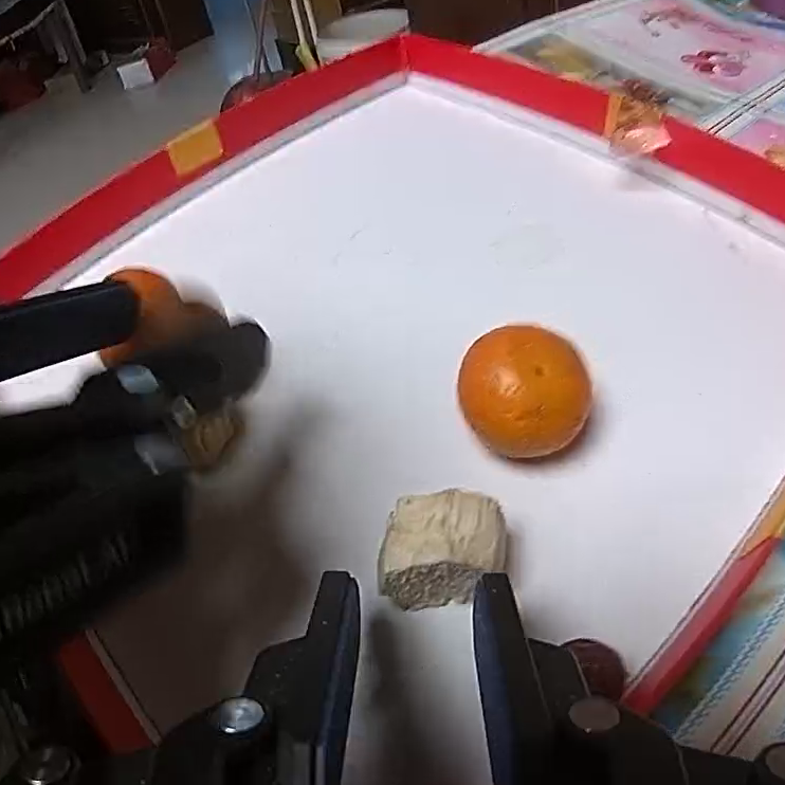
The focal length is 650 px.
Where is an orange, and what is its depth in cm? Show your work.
Position in the image: (525, 387)
Edges: (457, 391), (591, 391)
Size in the image = 591 - 457 = 134 px
True size ≈ 3.2 cm
Distance from the camera = focal length * true size / size in the image = 650 * 3.2 / 134 = 15.5 cm
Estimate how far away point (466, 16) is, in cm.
139.7
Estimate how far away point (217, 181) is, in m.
0.27
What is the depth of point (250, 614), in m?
0.15
